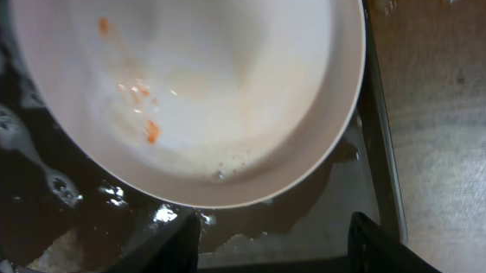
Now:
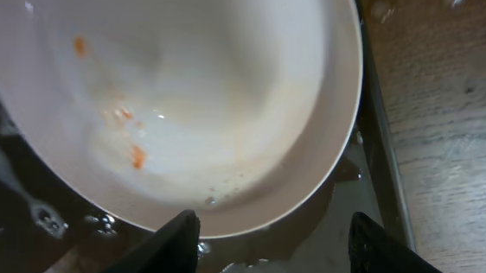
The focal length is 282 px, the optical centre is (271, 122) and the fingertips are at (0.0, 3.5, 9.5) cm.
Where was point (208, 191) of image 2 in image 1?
[217, 166]
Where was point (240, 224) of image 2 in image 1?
[244, 196]
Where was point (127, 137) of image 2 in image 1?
[142, 112]
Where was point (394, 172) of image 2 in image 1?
[390, 156]
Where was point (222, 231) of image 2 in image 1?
[227, 203]
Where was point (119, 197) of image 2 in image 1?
[134, 169]
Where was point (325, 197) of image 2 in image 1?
[324, 174]
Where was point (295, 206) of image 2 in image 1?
[295, 181]
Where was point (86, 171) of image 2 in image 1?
[102, 144]
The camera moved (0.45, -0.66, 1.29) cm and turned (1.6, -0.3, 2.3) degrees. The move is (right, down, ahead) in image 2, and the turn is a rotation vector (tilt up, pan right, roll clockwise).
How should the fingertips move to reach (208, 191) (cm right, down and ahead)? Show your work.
Same point in image 1: (217, 166)
Lens distortion: small
With the camera's turn undone = (217, 166) rotated by (-1.6, 0.3, -2.3) degrees = (220, 176)
Disparity in y = 176 - 191 = -15 px
Pixels from centre = 176 - 122 = 54 px
Depth = (focal length * move down - pixels from centre * move ahead) / disparity = (282 * (-0.66) - 54 * 1.29) / (-15) = (-186.12 - 69.66) / (-15) = -255.78 / (-15) = 17.1 cm
Right of the camera = (x - centre x) * depth / focal length = (208 - 271) * 17.1 / 282 = -3.8 cm
Down from the camera = (y - centre y) * depth / focal length = (191 - 122) * 17.1 / 282 = 4.2 cm
From the fingertips = (right, down, depth) - fingertips = (-3.8, 4.2, 17.1) - (0.0, 3.5, 9.5) = (-3.8, 0.7, 7.6) cm
Would the fingertips close on that exact spot? no
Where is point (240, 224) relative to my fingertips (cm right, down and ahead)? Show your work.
Same point in image 1: (244, 196)
Lens distortion: small
With the camera's turn undone = (244, 196) rotated by (-1.6, 0.3, -2.3) degrees = (248, 205)
Disparity in y = 205 - 224 = -19 px
Pixels from centre = 205 - 122 = 83 px
Depth = (focal length * move down - pixels from centre * move ahead) / disparity = (282 * (-0.66) - 83 * 1.29) / (-19) = (-186.12 - 107.07) / (-19) = -293.19 / (-19) = 15.4 cm
Right of the camera = (x - centre x) * depth / focal length = (240 - 271) * 15.4 / 282 = -1.7 cm
Down from the camera = (y - centre y) * depth / focal length = (224 - 122) * 15.4 / 282 = 5.6 cm
From the fingertips = (right, down, depth) - fingertips = (-1.7, 5.6, 15.4) - (0.0, 3.5, 9.5) = (-1.7, 2.1, 5.9) cm
Would the fingertips close on that exact spot? no
